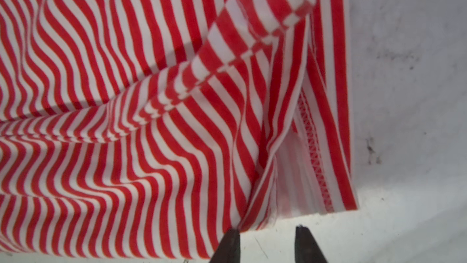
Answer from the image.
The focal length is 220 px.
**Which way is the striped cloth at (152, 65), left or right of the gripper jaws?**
Left

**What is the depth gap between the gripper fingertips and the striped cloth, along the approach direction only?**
0.051 m

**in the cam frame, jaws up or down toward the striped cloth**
Up

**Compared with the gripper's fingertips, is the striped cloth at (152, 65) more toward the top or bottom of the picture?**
Top

